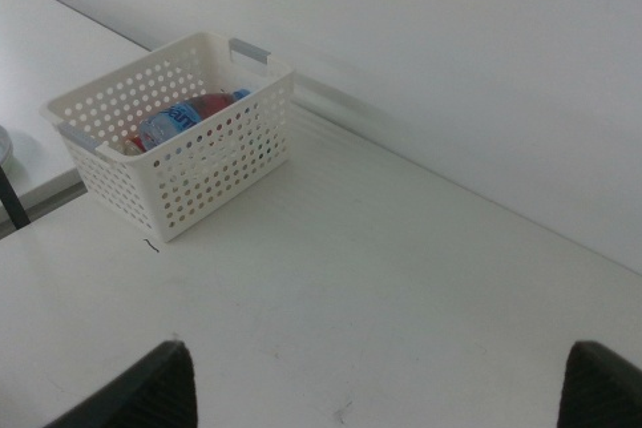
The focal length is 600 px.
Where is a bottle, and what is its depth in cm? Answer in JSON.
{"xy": [189, 112], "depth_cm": 78.3}
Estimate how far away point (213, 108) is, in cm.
81.9
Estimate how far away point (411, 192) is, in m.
0.833
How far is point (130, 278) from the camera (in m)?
0.709
